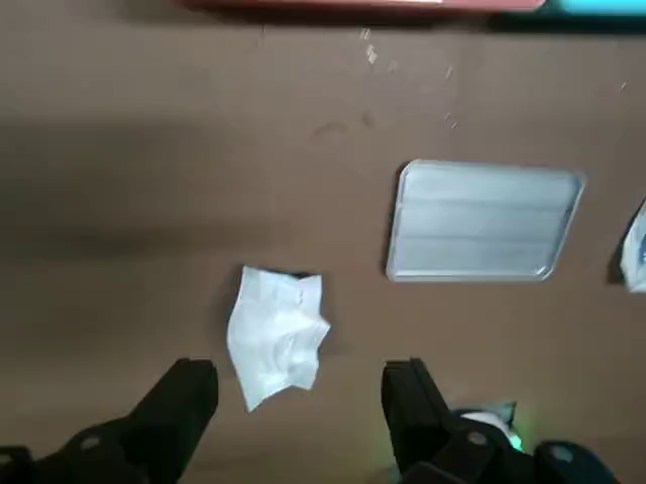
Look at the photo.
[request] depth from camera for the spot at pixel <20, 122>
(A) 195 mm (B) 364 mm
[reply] B
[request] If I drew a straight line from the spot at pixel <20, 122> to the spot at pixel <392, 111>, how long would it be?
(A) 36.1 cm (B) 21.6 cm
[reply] A
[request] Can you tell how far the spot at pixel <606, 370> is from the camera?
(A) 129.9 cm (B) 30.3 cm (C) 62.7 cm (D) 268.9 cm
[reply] C
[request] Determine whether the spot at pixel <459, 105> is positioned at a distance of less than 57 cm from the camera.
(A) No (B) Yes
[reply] B
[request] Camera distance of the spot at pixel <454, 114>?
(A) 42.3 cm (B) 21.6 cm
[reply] A
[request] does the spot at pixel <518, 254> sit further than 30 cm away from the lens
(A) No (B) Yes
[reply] B
